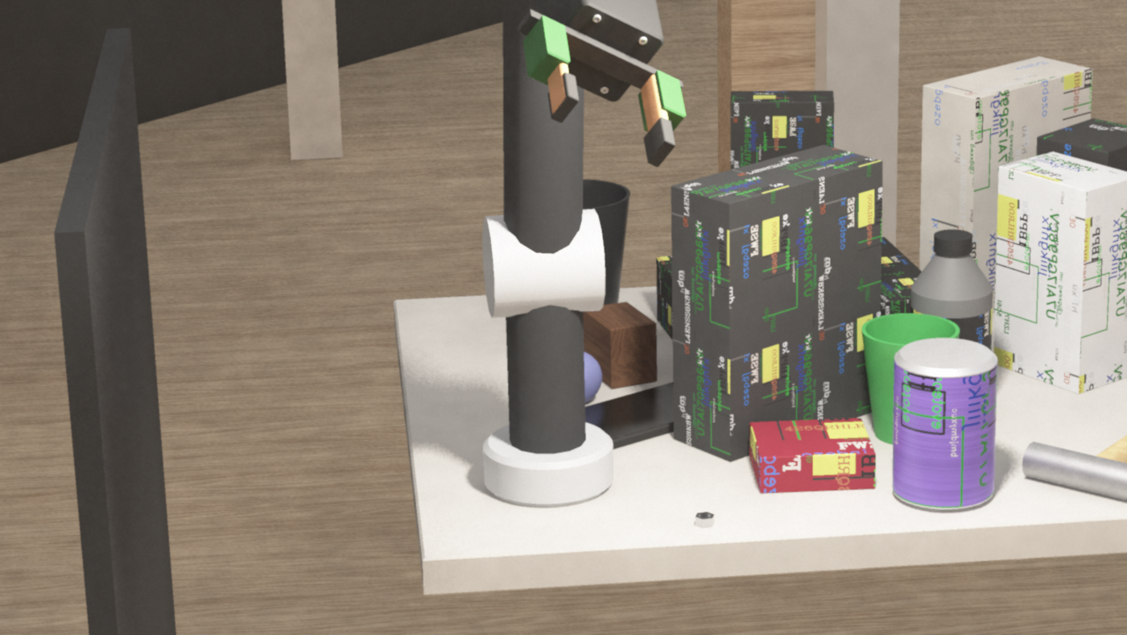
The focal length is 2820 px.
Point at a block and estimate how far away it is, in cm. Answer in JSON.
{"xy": [621, 344], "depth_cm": 228.3}
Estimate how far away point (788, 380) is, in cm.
215.8
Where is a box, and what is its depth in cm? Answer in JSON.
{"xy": [1062, 271], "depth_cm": 224.1}
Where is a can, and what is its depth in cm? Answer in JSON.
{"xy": [944, 424], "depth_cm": 201.4}
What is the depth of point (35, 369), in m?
4.426
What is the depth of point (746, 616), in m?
3.515
